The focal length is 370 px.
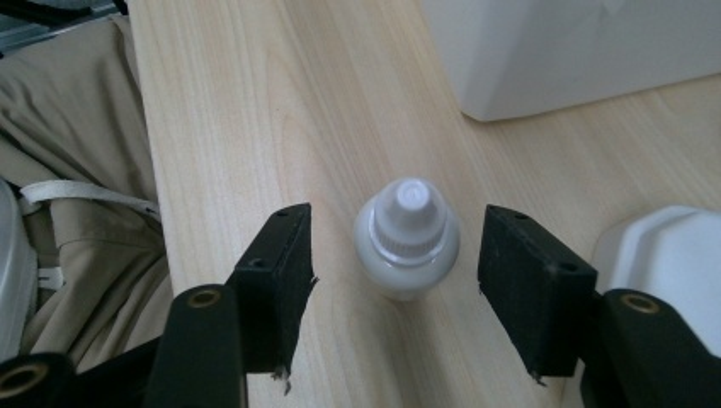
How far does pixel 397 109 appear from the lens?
173 millimetres

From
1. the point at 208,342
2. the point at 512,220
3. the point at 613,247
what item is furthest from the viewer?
the point at 613,247

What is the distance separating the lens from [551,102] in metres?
0.151

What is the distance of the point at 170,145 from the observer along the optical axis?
0.581 feet

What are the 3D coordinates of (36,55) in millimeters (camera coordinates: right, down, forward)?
(-262, -121, 298)

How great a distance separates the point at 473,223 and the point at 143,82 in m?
0.177

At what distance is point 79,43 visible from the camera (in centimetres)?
29.9

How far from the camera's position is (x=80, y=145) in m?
0.285

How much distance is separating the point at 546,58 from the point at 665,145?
8.2cm

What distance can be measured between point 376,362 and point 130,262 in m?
0.220

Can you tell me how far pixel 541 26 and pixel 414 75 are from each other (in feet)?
0.259

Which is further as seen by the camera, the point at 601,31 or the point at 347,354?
the point at 347,354

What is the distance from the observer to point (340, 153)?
0.553 ft

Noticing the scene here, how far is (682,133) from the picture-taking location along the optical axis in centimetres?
15.8

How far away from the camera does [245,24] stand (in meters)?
0.195

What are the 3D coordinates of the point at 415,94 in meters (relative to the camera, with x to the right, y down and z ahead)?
(0.026, -0.052, 0.174)

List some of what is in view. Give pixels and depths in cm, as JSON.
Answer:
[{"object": "small white plastic dropper bottle", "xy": [405, 238], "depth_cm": 8.5}, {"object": "pale wooden table", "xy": [257, 111], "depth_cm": 17.9}]

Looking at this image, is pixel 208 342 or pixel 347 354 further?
pixel 347 354
